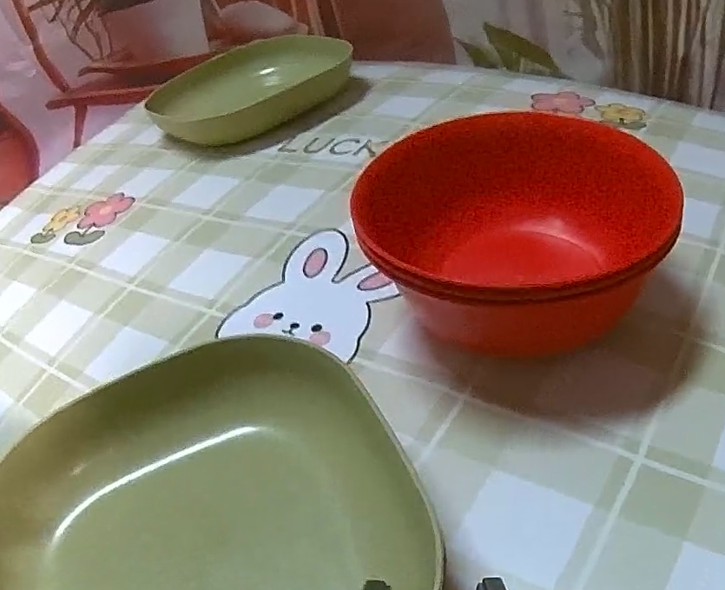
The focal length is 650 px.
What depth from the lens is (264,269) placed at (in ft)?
1.064

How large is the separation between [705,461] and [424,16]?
46.8 cm

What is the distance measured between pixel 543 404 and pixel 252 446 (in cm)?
10.3

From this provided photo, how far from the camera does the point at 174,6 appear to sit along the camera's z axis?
25.45 inches

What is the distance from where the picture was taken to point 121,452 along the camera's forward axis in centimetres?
20.4

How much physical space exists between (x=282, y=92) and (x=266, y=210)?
10.7cm

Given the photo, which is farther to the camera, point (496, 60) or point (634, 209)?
point (496, 60)

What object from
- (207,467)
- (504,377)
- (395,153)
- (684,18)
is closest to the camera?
(207,467)

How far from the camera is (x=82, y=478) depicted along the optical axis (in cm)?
19.8

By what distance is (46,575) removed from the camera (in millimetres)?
170

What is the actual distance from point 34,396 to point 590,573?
0.268 meters

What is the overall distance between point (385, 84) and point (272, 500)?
373 mm

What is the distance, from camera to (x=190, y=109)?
1.667 feet

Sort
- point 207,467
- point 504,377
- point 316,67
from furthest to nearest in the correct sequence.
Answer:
point 316,67, point 504,377, point 207,467

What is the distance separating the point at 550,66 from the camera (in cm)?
51.1

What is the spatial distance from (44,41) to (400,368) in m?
0.746

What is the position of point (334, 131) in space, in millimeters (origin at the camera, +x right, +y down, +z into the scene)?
(-20, -111, 433)

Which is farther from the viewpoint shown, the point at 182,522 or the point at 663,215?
the point at 663,215

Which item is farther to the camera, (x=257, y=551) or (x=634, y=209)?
(x=634, y=209)

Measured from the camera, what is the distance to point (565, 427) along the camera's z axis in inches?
8.40

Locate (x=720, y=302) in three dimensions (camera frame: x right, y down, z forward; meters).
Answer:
(0.148, -0.003, 0.244)

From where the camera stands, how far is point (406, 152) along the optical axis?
0.271 m

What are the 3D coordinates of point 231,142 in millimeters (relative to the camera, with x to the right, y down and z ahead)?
(-93, -110, 448)
